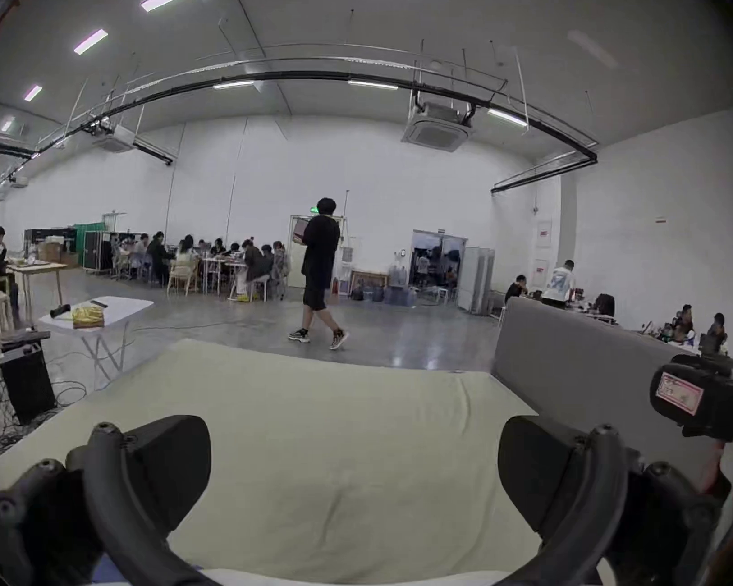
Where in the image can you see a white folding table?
[107, 309]

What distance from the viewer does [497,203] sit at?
7.10m

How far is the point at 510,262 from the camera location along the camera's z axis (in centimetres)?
731.5

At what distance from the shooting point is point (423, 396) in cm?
114.0

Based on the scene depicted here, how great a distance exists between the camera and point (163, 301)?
3.60 metres

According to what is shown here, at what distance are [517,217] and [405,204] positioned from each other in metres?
3.79

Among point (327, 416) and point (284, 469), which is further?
point (327, 416)

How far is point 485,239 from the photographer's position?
7218 mm

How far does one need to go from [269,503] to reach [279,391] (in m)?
0.58

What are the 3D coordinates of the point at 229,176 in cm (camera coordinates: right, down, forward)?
(-405.2, -349.6, 644.6)

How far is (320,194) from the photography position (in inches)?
266.59

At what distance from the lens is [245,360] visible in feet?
4.11

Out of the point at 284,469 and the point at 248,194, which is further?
the point at 248,194

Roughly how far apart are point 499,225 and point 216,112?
9522 millimetres

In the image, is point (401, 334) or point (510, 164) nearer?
point (401, 334)

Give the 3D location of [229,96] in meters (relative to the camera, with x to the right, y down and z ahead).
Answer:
(-3.696, -5.466, 5.007)

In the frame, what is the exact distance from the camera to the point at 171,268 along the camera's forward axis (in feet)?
13.98

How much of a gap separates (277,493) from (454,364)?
112.05 inches
